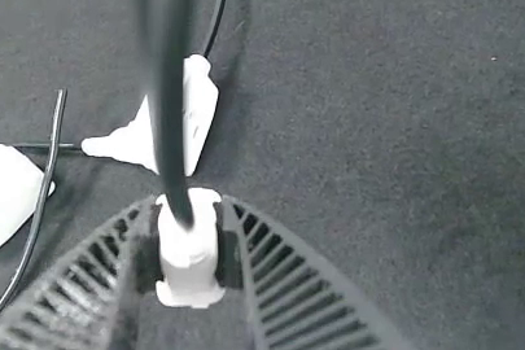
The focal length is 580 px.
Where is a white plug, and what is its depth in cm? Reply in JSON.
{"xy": [188, 253], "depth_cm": 11.8}
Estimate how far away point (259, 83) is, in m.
0.27
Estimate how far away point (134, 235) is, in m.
0.11
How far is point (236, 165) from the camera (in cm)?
24.7
